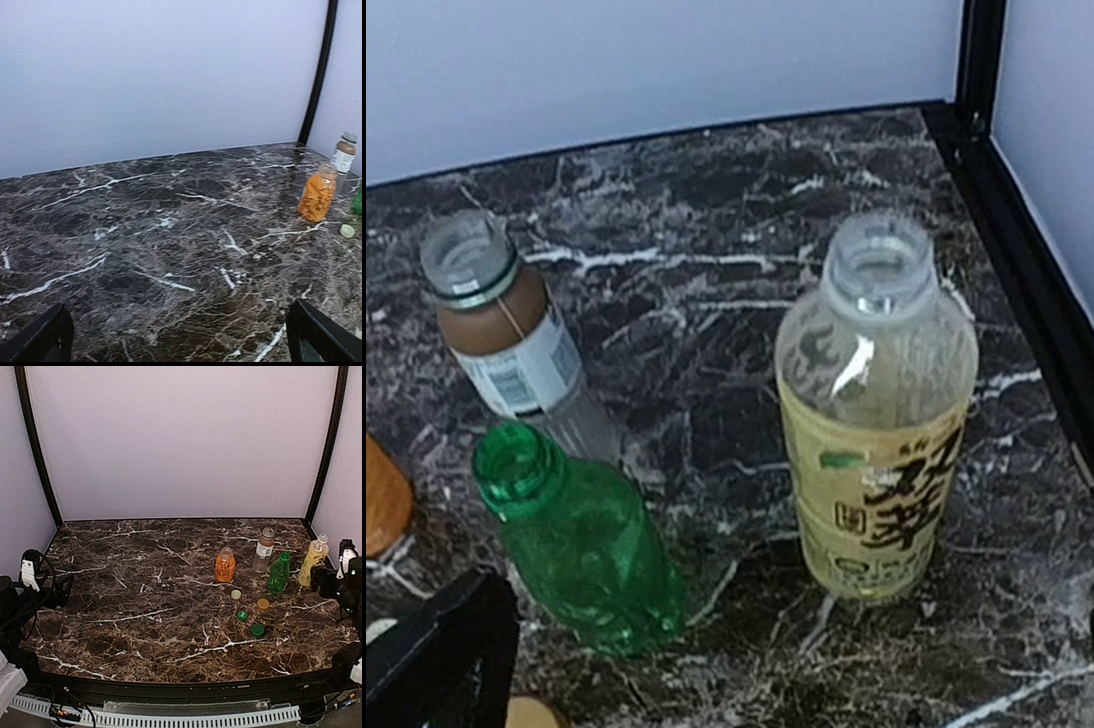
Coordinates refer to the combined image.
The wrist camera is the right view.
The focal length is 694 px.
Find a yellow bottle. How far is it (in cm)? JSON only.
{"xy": [878, 427], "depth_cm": 18.8}
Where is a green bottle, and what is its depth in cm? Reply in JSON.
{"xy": [584, 547], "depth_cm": 22.0}
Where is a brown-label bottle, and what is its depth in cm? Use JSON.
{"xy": [503, 330], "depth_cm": 26.4}
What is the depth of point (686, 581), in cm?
31.9
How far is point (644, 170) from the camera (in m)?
0.557
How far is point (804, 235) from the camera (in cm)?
49.3
